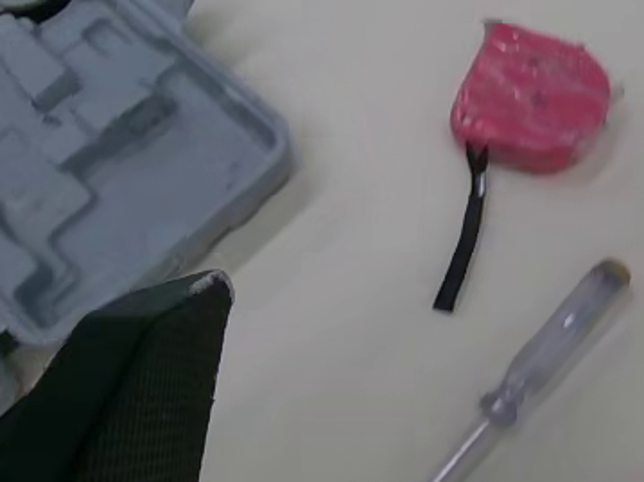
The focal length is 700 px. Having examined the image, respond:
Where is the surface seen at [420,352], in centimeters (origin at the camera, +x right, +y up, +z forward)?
(3.4, -3.8, 24.0)

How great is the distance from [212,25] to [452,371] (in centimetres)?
18.9

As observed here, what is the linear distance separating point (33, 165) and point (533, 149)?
0.197 metres

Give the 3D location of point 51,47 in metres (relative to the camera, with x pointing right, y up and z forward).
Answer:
(-0.117, 0.085, 0.321)

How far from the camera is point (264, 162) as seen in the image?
0.264 meters

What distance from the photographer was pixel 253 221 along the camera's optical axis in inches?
10.72

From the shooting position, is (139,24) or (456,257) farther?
(139,24)

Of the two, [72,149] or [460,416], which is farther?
[72,149]

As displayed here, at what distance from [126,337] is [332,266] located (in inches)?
7.25

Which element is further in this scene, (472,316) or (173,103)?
(173,103)

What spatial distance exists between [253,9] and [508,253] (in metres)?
0.164

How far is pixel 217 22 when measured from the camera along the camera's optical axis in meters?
0.321

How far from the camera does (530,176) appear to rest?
10.35 inches

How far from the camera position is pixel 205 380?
0.313 ft

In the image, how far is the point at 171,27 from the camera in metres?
0.305

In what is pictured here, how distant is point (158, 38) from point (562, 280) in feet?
0.641

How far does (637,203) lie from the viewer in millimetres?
250

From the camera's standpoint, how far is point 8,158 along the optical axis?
300 millimetres

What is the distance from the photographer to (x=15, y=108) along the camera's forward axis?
31.2 cm

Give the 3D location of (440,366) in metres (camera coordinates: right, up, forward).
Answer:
(0.040, -0.043, 0.237)

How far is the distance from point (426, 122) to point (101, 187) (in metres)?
0.130
